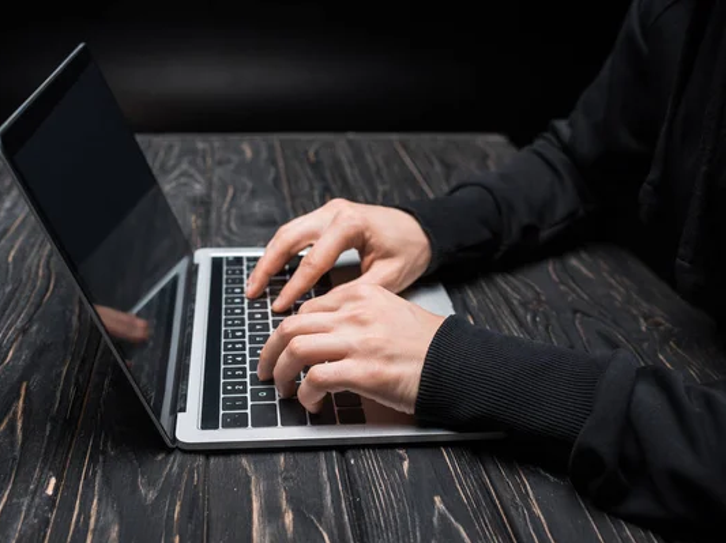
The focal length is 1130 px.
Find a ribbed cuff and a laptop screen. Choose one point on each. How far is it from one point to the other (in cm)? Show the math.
Ribbed cuff: at (506, 384), depth: about 70.3 cm
Laptop screen: at (104, 218), depth: about 74.6 cm
Offset across the image: about 27.8 cm
Depth offset = 74.6 - 70.3 = 4.3 cm
Total distance = sqrt(offset across the image^2 + depth offset^2) = sqrt(27.8^2 + 4.3^2) = 28.1 cm
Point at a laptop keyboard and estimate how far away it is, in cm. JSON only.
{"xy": [244, 353], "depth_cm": 76.7}
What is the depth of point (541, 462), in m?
0.703
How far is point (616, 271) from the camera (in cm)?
92.7
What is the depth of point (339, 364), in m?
0.698
